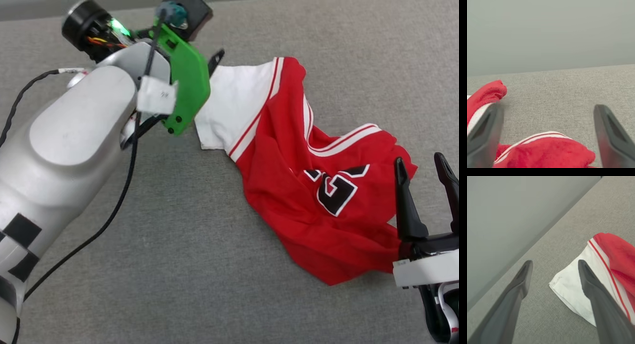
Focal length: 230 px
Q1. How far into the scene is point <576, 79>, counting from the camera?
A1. Maybe 38 centimeters.

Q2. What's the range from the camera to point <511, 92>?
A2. Depth: 35 centimeters.

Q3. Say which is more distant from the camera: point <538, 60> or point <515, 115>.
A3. Point <538, 60> is farther.

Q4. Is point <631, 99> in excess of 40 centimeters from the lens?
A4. no

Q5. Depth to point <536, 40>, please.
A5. Somewhere near 61 centimeters.

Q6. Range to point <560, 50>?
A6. Close to 62 centimeters.

